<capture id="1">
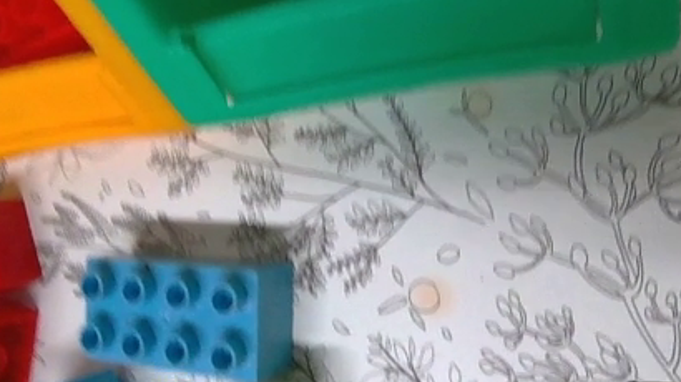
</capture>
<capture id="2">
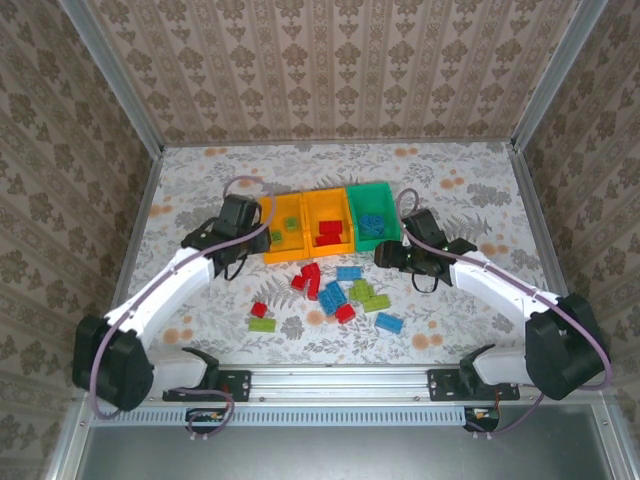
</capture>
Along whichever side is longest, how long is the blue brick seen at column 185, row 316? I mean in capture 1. The actual length of the blue brick seen at column 185, row 316 is close to 65 mm.
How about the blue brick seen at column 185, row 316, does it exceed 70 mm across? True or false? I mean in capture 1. False
